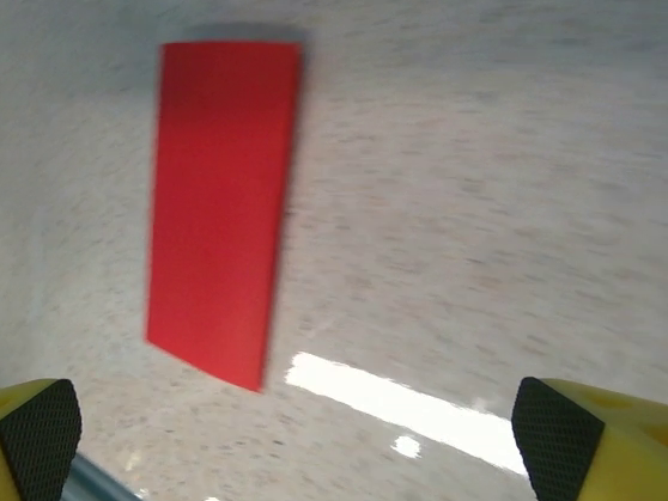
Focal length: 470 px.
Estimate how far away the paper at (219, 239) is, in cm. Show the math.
Actual size ≈ 19.9 cm
Endpoints: (210, 375), (233, 41)
Apparent size = √((233 - 210)² + (375 - 41)²) = 335 px
Depth = focal length × actual size / apparent size = 470 × 19.9 / 335 = 27.9 cm
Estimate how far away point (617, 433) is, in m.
0.065
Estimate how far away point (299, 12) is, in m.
0.241
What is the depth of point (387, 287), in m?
0.221
